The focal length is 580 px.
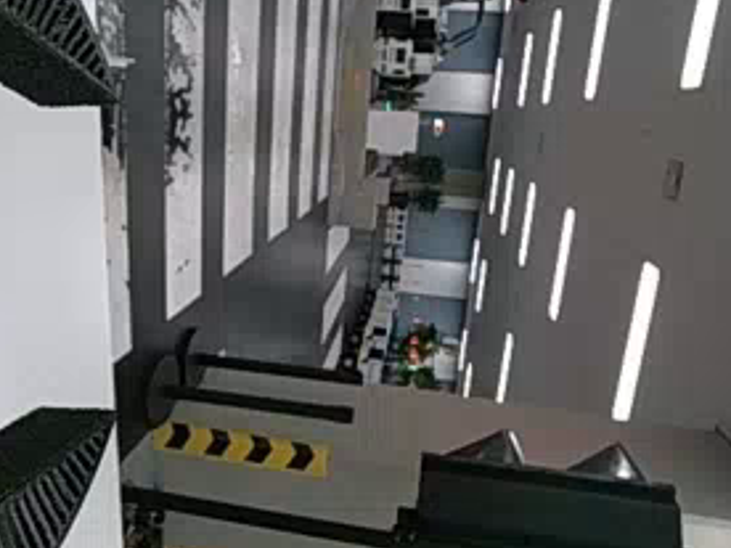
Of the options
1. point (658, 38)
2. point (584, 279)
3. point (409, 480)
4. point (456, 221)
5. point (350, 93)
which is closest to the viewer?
point (409, 480)

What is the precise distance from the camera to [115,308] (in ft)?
6.869

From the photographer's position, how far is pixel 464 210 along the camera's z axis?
40.268ft

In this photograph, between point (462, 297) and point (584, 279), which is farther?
point (462, 297)

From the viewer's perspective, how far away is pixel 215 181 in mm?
2979

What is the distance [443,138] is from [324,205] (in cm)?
638.7

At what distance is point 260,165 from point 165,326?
5.159 ft

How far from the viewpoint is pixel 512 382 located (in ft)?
27.826

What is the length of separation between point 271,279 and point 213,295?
1264mm

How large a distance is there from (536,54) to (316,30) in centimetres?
550.8

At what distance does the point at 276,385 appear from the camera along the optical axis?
334.9 cm

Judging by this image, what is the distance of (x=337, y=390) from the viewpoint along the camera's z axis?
11.038 ft

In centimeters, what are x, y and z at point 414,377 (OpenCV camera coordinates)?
(92.4, 199.4, 1127.3)

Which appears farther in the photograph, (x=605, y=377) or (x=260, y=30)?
(x=605, y=377)

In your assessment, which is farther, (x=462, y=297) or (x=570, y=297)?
(x=462, y=297)

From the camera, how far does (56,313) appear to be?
0.547m

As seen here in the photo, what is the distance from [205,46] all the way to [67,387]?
2.438 metres

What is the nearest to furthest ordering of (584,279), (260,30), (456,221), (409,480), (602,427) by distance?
(409,480) < (602,427) < (260,30) < (584,279) < (456,221)

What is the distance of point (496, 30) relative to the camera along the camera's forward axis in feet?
37.834

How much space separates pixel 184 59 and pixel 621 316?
372.1 centimetres

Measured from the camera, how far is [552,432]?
2925 millimetres

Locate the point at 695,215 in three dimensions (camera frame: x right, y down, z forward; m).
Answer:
(1.963, -0.352, 3.556)

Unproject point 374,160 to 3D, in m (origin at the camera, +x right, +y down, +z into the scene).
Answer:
(0.139, -1.891, 9.508)
